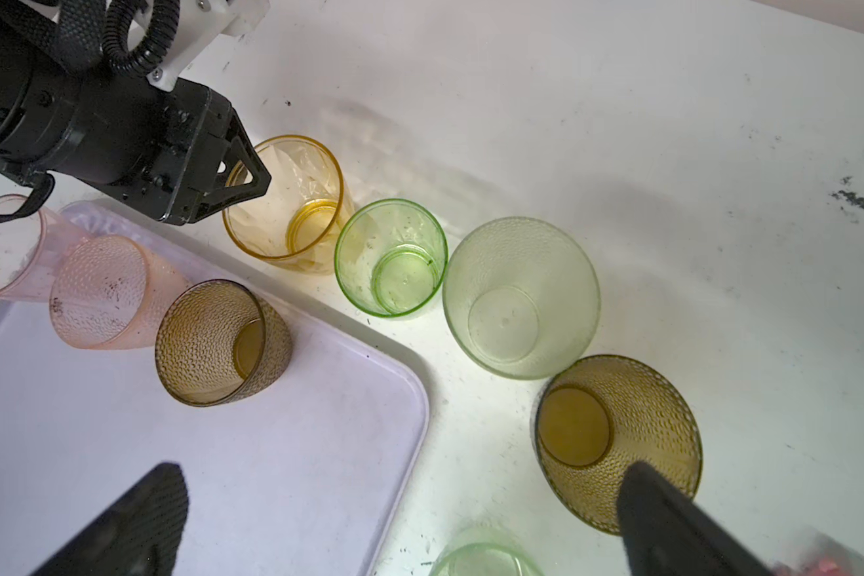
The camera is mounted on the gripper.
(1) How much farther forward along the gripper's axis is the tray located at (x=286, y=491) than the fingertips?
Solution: Approximately 14.4 centimetres.
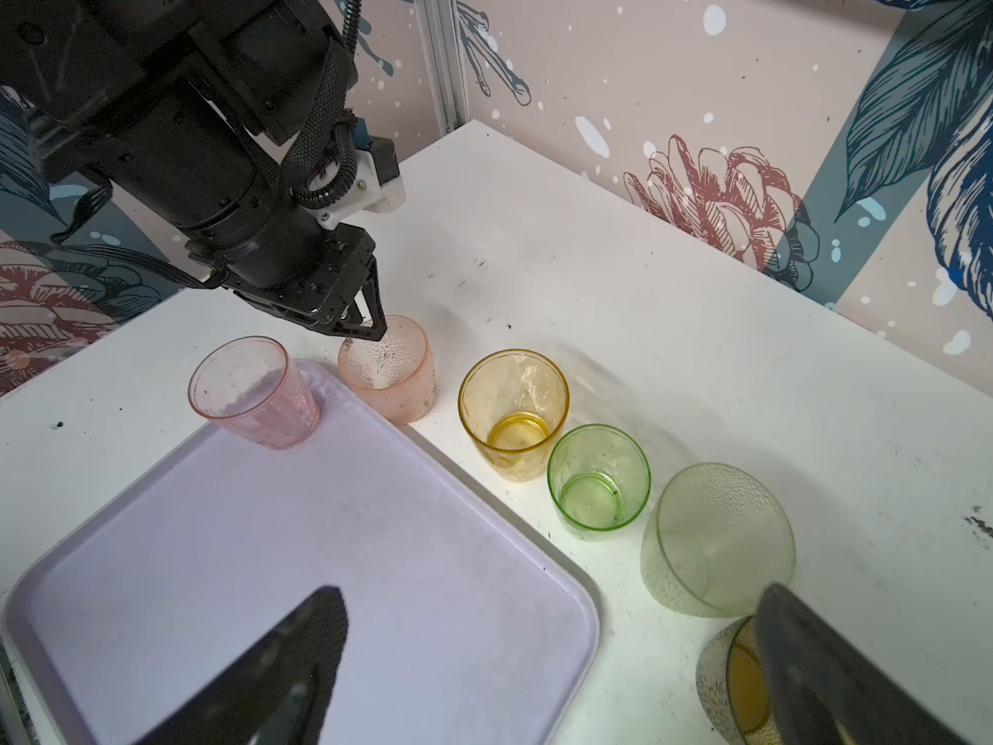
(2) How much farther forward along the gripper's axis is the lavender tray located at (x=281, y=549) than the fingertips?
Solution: Approximately 18.0 centimetres.
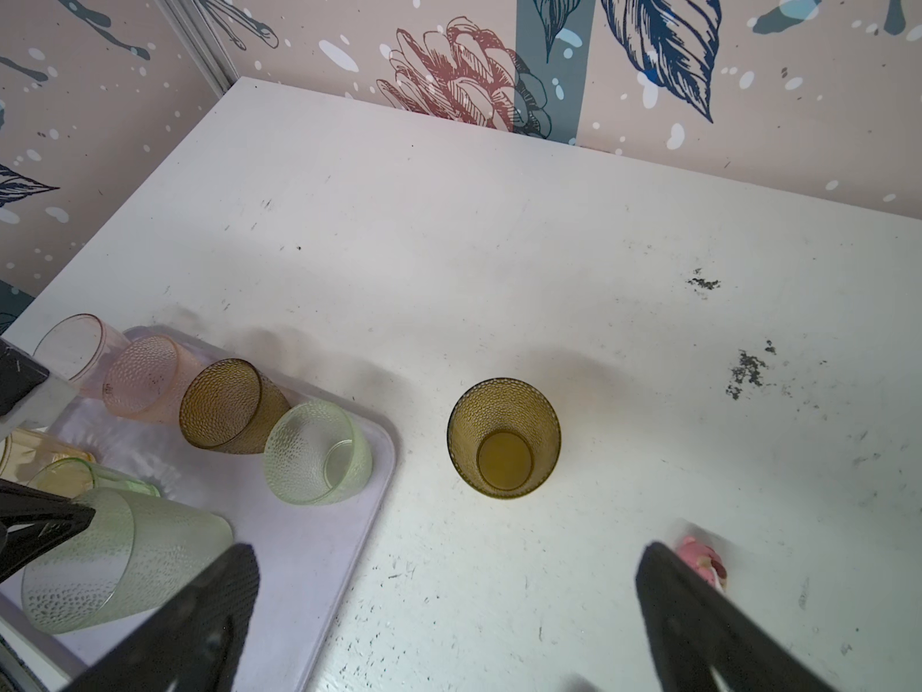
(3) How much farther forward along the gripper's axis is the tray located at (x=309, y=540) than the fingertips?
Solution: Approximately 17.3 centimetres.
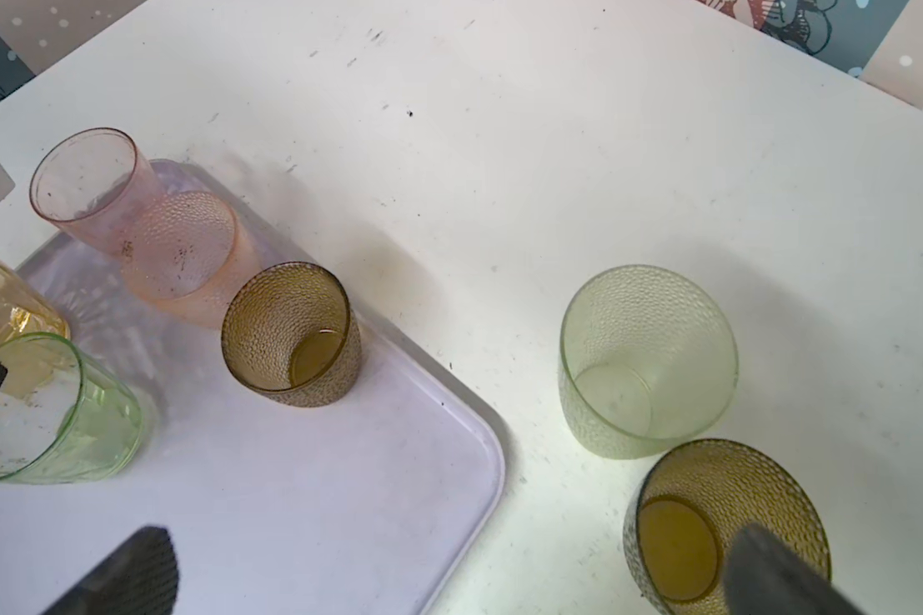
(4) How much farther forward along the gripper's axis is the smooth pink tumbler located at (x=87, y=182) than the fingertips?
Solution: Approximately 33.7 centimetres.
